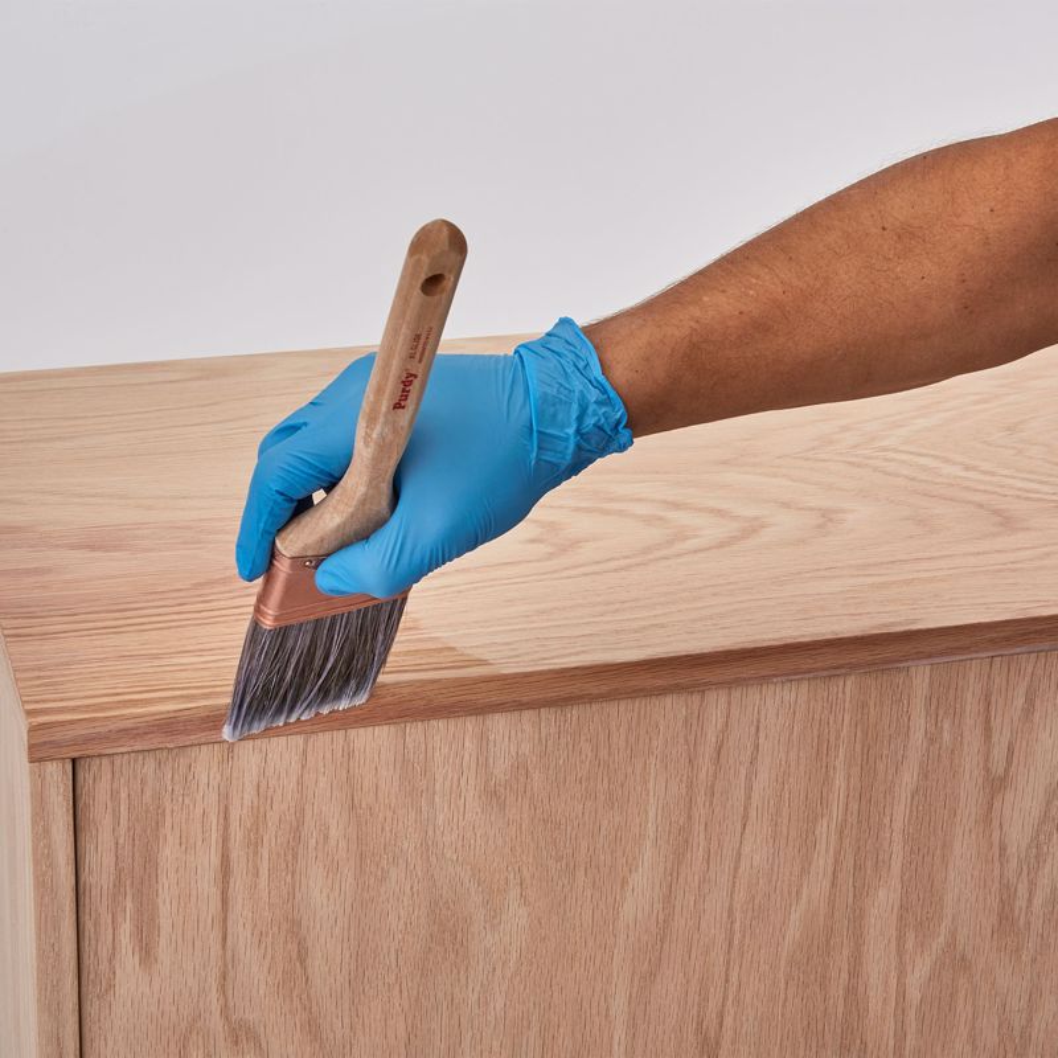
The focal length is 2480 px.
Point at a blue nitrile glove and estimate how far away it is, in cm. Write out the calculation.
Pixel: (442, 460)
Edge pixels: (240, 540), (612, 389)
Size in pixels = √((612 - 240)² + (540 - 389)²) = 401 px
Actual size ≈ 19.3 cm
Distance from the camera = focal length · actual size / size in pixels = 2480 · 19.3 / 401 = 119.4 cm
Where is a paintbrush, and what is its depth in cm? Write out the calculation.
Pixel: (287, 602)
Edge pixels: (263, 729), (450, 225)
Size in pixels = √((450 - 263)² + (729 - 225)²) = 538 px
Actual size ≈ 25.1 cm
Distance from the camera = focal length · actual size / size in pixels = 2480 · 25.1 / 538 = 115.7 cm
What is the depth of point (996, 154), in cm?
126.8
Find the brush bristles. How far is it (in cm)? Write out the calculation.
Pixel: (310, 667)
Edge pixels: (228, 710), (404, 611)
Size in pixels = √((404 - 228)² + (710 - 611)²) = 202 px
Actual size ≈ 9.7 cm
Distance from the camera = focal length · actual size / size in pixels = 2480 · 9.7 / 202 = 119.1 cm
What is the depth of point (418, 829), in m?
1.251
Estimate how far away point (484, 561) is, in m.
1.386
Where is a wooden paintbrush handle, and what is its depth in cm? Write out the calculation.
Pixel: (386, 398)
Edge pixels: (323, 554), (452, 224)
Size in pixels = √((452 - 323)² + (554 - 224)²) = 354 px
Actual size ≈ 15.7 cm
Distance from the camera = focal length · actual size / size in pixels = 2480 · 15.7 / 354 = 110.0 cm
